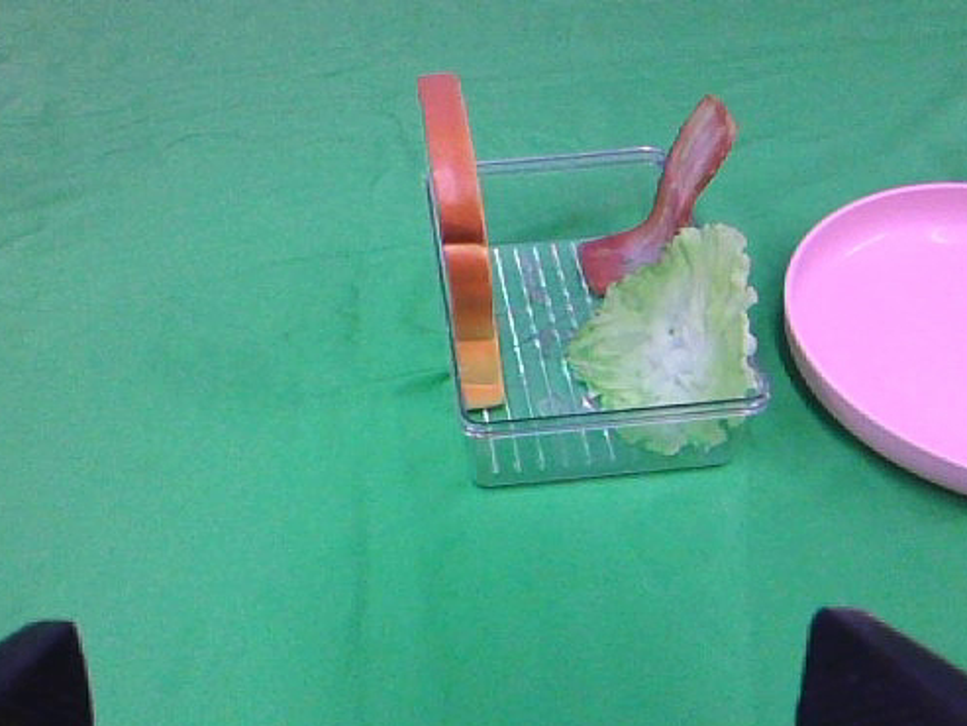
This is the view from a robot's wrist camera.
How far does the lettuce lie from the point of view of this shot?
47.9 centimetres

Is the lettuce sitting left or right of the fingertips?
right

